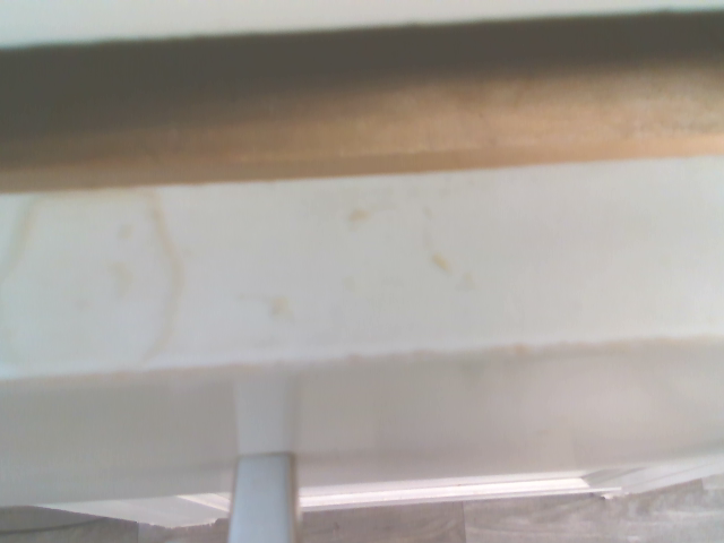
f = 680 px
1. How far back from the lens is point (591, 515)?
Close to 86.2 centimetres.
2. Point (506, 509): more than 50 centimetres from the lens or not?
Yes
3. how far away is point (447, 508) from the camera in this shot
I'd estimate 86.2 centimetres.
